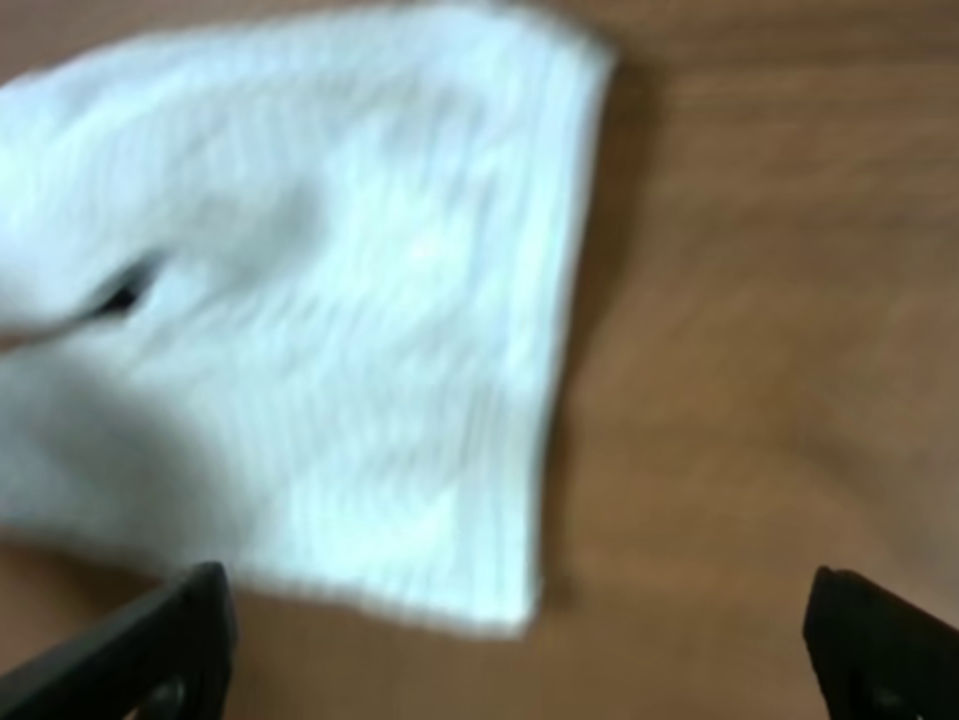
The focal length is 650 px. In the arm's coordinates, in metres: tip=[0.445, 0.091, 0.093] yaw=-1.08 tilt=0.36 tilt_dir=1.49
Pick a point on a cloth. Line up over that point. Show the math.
Cloth: at (326, 161)
Where the gripper would land: (642, 397)
Offset right in the image ≈ -0.106 m
Offset up in the image ≈ 0.068 m
Image right, in the arm's axes = (cos(yaw), sin(yaw)) = (cos(-1.08), sin(-1.08)) = (0.471, -0.882)
Image up, in the arm's axes = (-sin(yaw), cos(yaw)) = (0.882, 0.471)
Move = offset right * image right + offset up * image up = -0.106 * (0.471, -0.882) + 0.068 * (0.882, 0.471) = (0.010, 0.126) m
Goal = tip + move = (0.445, 0.091) + (0.010, 0.126) = (0.455, 0.217) m
Length of the move = sqrt(0.010^2 + 0.126^2) = 0.126 m
Lined up already (within 0.02 m)? 0.126 >= 0.02, so no
